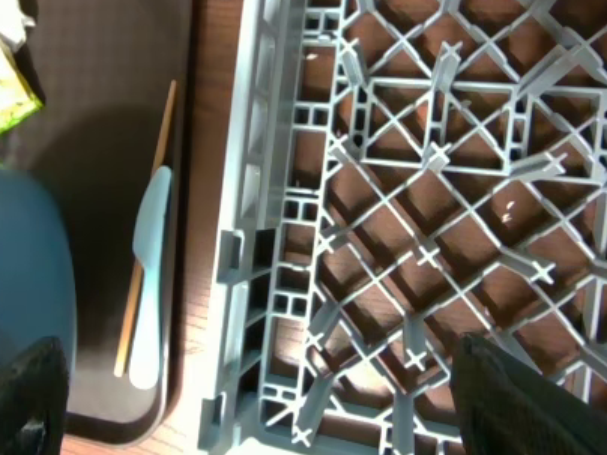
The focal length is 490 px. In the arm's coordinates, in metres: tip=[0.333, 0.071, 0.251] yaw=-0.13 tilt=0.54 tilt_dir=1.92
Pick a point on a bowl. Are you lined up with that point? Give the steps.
Bowl: at (15, 236)
Where the gripper would land: (361, 264)
Error right in the picture ≈ -0.171 m
Error up in the picture ≈ 0.021 m
Picture right, in the arm's axes = (cos(yaw), sin(yaw)) = (cos(-0.13), sin(-0.13)) = (0.992, -0.130)
Picture up, in the arm's axes = (-sin(yaw), cos(yaw)) = (0.130, 0.992)
Move = error right × picture right + error up × picture up = -0.171 × (0.992, -0.130) + 0.021 × (0.130, 0.992) = (-0.167, 0.043) m
Goal = tip + move = (0.333, 0.071) + (-0.167, 0.043) = (0.166, 0.114) m
Length of the move = √((-0.167)² + 0.043²) = 0.172 m
Lined up (within 0.02 m)? 0.172 ≥ 0.02, so no
